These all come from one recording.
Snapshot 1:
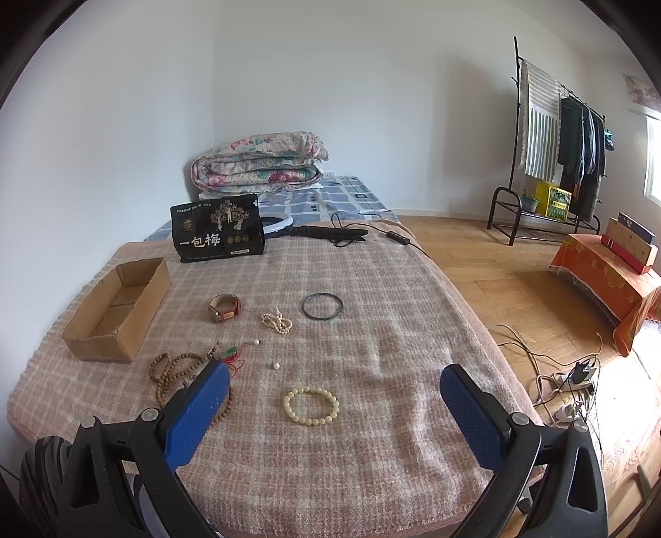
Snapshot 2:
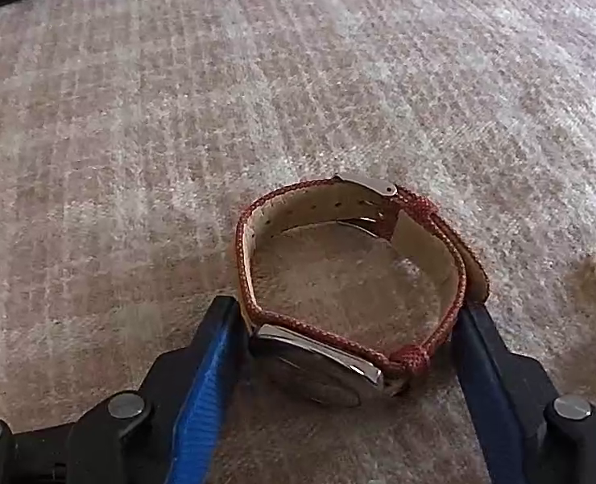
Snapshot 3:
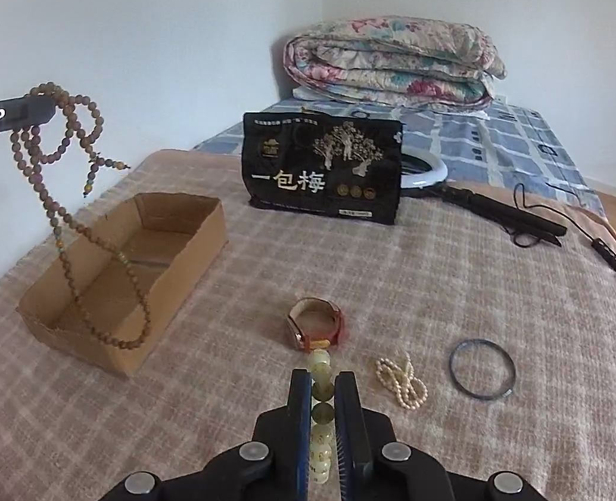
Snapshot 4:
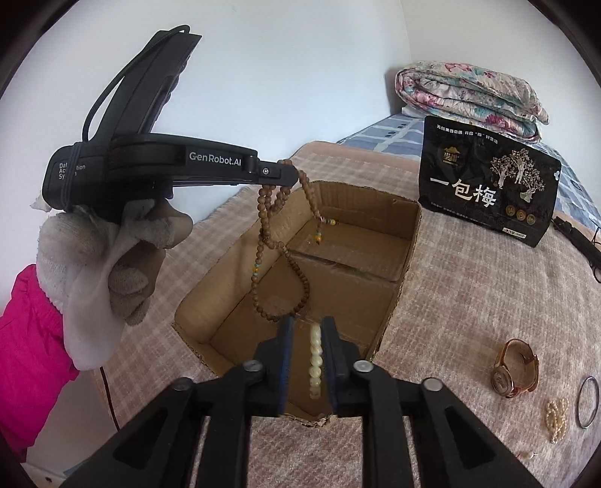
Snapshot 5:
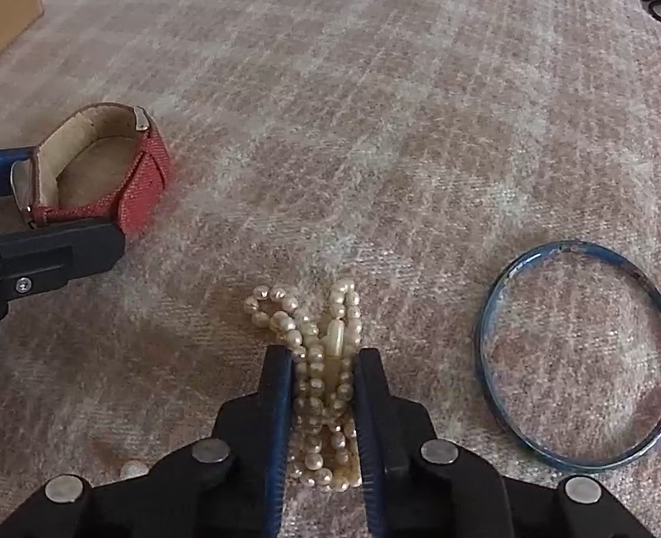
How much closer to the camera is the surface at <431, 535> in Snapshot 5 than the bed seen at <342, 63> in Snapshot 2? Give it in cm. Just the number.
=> 12.0
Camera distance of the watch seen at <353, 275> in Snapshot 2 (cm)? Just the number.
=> 13.4
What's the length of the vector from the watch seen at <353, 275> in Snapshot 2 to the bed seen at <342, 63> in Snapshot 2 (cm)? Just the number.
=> 9.6
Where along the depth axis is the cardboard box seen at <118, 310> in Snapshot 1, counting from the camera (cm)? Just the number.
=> 39.8
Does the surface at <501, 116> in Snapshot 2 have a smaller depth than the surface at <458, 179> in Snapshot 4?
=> yep
